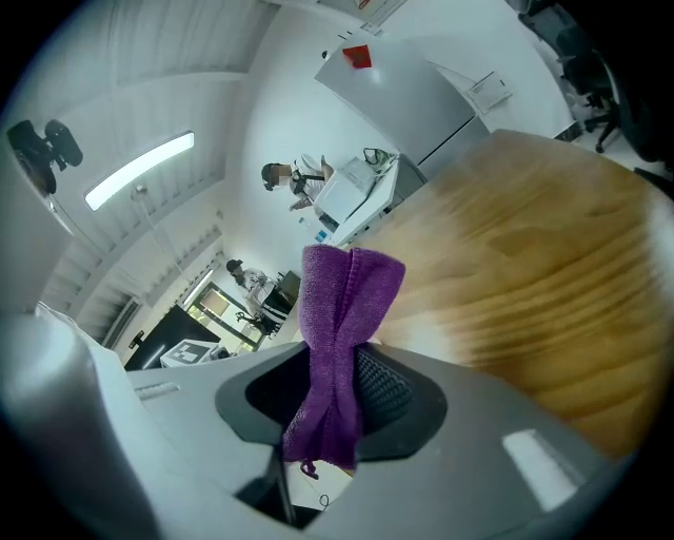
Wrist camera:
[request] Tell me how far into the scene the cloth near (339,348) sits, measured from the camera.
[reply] 9.3 centimetres
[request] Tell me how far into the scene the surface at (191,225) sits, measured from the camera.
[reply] 257.7 centimetres
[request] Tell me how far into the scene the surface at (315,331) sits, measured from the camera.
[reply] 9.5 centimetres
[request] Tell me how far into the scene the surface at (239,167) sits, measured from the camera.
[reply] 212.3 centimetres
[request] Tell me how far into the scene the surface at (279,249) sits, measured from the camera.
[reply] 321.4 centimetres
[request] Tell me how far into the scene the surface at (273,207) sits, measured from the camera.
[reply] 247.4 centimetres
